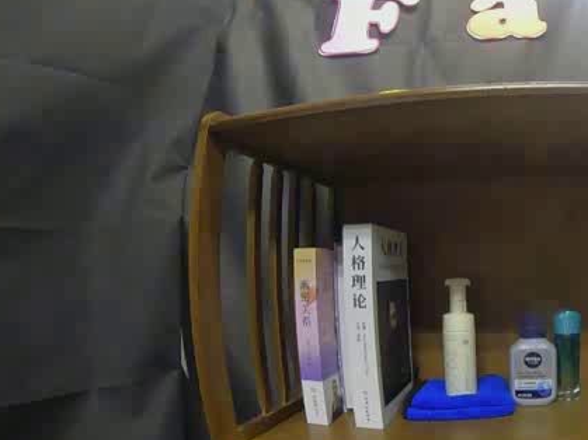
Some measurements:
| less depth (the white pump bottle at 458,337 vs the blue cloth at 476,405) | The blue cloth |
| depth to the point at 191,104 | 1233mm |
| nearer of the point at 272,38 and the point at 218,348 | The point at 218,348 |
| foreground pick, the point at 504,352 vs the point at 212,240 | The point at 212,240 |
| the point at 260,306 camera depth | 548mm |
